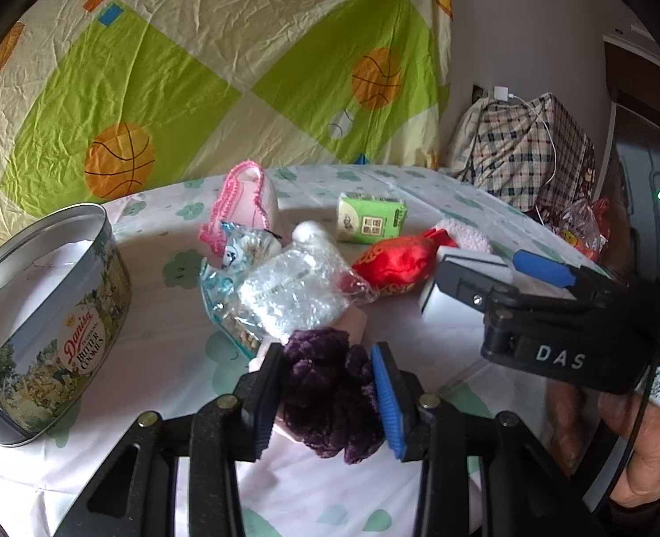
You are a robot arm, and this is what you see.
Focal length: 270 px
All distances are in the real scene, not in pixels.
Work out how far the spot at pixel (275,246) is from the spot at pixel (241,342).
Approximately 89 mm
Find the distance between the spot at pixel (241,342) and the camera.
Approximately 153 mm
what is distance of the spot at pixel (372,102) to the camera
Approximately 528 mm
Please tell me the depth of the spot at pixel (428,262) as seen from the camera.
Approximately 167 mm
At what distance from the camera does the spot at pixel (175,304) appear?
Approximately 191 mm
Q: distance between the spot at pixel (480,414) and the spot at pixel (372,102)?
Approximately 615 mm
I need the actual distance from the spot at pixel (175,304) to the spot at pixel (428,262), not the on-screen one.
Approximately 192 mm
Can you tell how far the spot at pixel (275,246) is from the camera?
Approximately 216 mm
